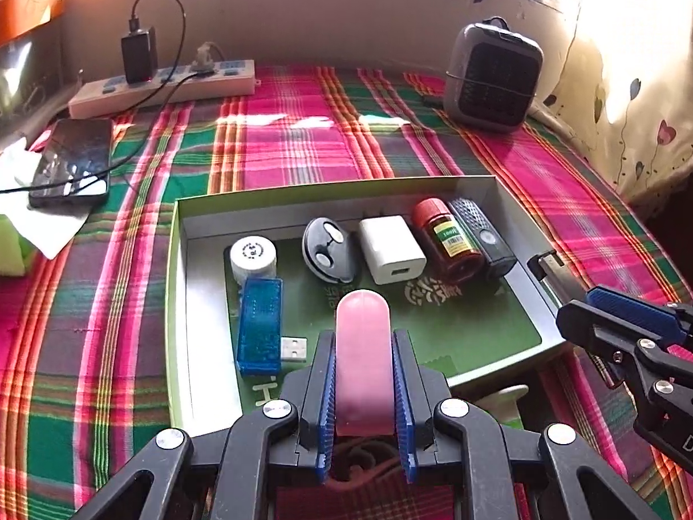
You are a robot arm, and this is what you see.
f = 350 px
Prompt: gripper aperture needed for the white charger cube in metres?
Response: 0.034

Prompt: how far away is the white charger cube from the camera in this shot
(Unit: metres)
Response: 0.207

